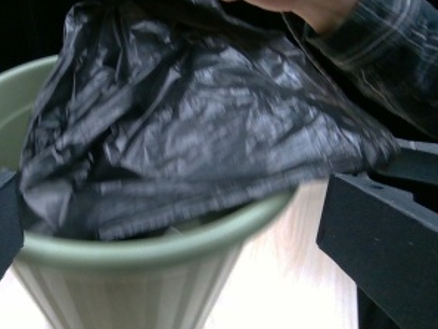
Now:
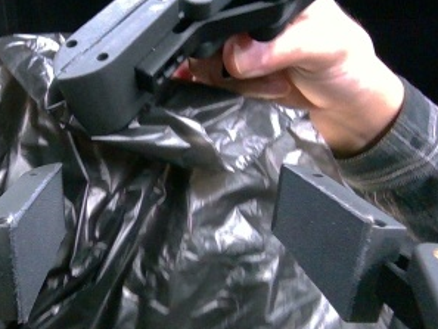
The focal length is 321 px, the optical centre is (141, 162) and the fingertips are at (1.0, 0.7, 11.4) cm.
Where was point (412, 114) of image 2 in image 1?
out of view
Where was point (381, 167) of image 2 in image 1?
[357, 40]
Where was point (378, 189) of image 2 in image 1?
[362, 65]
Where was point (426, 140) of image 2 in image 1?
[390, 10]
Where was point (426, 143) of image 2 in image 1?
[391, 13]
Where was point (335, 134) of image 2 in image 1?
[320, 17]
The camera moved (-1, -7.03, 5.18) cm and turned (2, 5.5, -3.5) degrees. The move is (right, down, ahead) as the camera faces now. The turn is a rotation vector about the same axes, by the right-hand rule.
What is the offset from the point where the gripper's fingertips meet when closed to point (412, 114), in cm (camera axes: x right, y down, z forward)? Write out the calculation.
In image 1: out of view, so can't triangulate
Depth by eye ≈ 19.9 cm
Right of the camera ≈ 17.0 cm
Down from the camera ≈ -3.0 cm
Offset = (right, down, depth) - fingertips = (17.0, -3.0, 19.9) - (1.0, 0.7, 11.4) = (16.0, -3.7, 8.5) cm
Would the fingertips close on that exact spot? no
